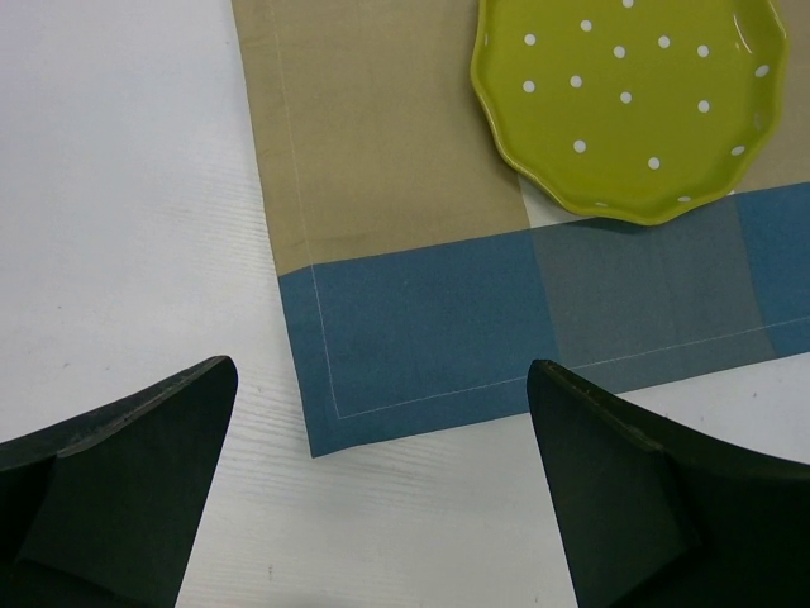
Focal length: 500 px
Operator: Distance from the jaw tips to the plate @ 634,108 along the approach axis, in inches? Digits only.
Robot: 8.2
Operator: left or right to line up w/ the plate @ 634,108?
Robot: right
